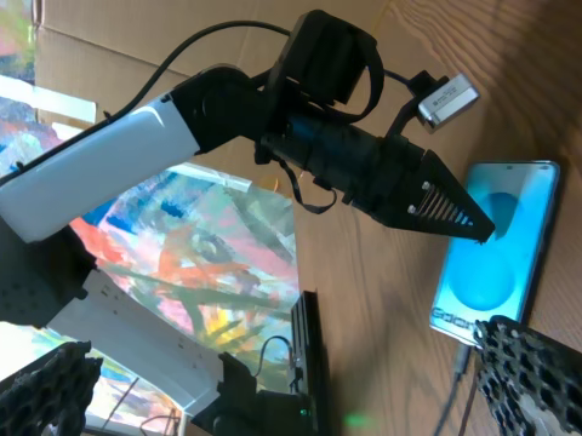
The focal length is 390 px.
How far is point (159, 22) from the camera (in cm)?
74.2
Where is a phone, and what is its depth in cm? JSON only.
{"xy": [488, 280], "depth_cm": 29.9}
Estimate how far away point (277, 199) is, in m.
1.013
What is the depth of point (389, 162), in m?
0.308
